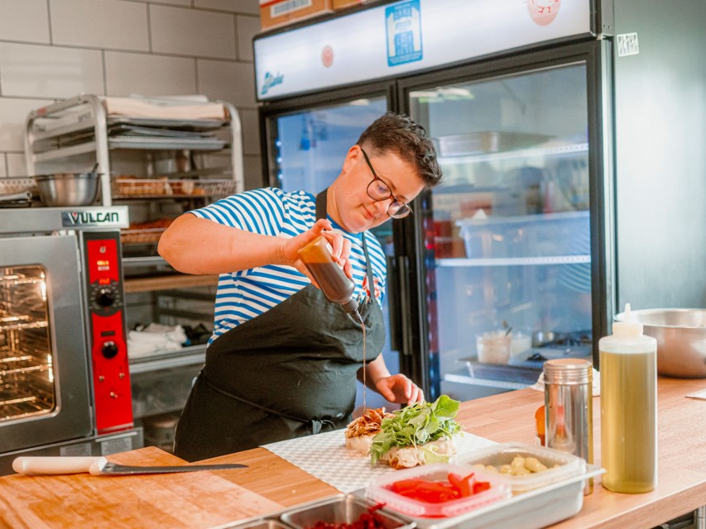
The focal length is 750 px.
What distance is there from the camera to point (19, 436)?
2.54 metres

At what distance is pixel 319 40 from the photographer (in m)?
3.33

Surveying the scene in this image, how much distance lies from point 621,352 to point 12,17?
10.7 feet

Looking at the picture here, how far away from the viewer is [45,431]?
2598 mm

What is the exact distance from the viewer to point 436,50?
290cm

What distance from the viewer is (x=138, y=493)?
1374 millimetres

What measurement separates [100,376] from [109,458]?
118cm

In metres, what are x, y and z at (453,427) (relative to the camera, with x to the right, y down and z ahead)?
(0.21, 0.34, 1.57)

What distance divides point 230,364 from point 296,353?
19 cm

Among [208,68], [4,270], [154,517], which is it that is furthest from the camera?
[208,68]

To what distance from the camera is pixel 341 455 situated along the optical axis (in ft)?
5.24

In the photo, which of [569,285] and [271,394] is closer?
[271,394]

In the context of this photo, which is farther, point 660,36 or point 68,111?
point 68,111

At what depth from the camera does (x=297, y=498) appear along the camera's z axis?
1342 millimetres

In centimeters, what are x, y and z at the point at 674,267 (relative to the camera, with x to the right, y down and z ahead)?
(117, 1, 275)

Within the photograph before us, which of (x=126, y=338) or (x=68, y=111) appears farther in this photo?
(x=68, y=111)

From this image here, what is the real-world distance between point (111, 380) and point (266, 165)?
1408 mm

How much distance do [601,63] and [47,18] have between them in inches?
102

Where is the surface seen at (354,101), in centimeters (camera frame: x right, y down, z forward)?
(1, -72, 329)

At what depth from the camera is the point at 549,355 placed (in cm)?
321

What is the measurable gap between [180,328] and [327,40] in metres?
1.46

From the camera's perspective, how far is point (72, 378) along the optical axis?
266 cm

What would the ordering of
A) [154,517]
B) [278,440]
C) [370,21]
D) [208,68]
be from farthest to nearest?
[208,68] > [370,21] > [278,440] > [154,517]
